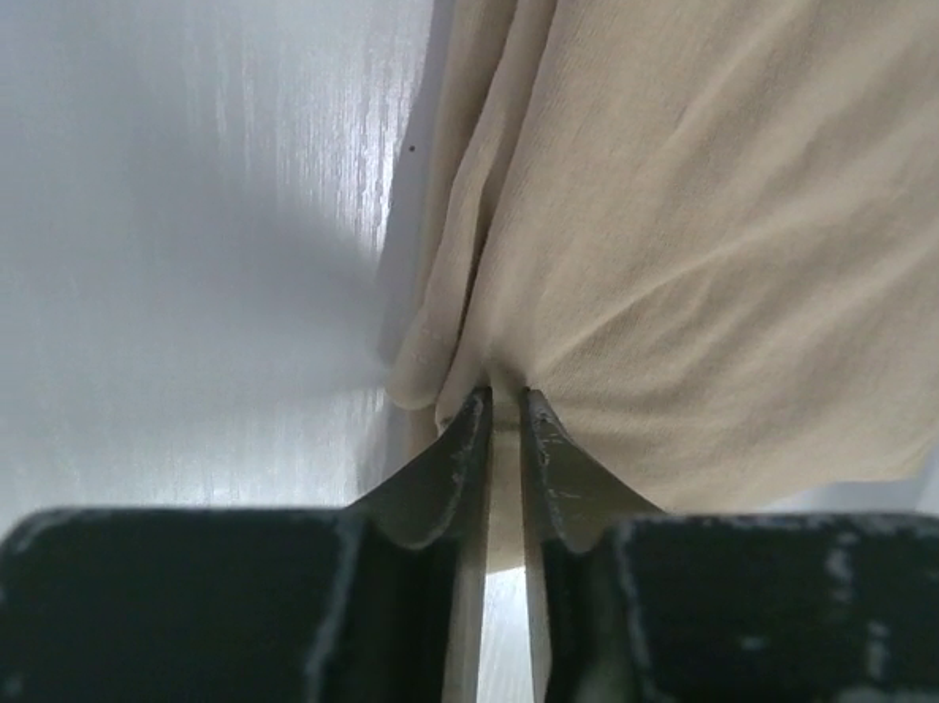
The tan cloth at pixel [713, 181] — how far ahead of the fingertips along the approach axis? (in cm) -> 4.8
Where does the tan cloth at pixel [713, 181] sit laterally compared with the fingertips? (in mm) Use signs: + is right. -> +53
